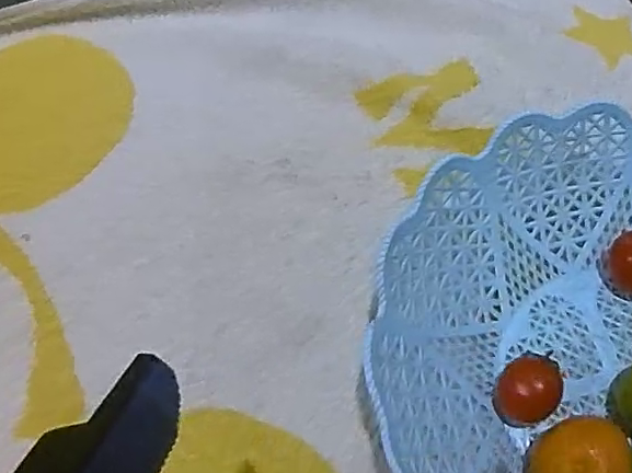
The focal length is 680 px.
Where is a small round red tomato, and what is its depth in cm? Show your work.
Position in the image: (531, 388)
Edges: (495, 390), (562, 390)
Apparent size = 562 − 495 = 67 px
True size ≈ 2.6 cm
Depth = focal length × true size ÷ apparent size = 680 × 2.6 ÷ 67 = 26.4 cm
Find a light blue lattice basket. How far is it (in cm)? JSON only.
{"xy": [489, 274], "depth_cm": 28.6}
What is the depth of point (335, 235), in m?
0.311
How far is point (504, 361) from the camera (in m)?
0.277
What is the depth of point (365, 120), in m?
0.343
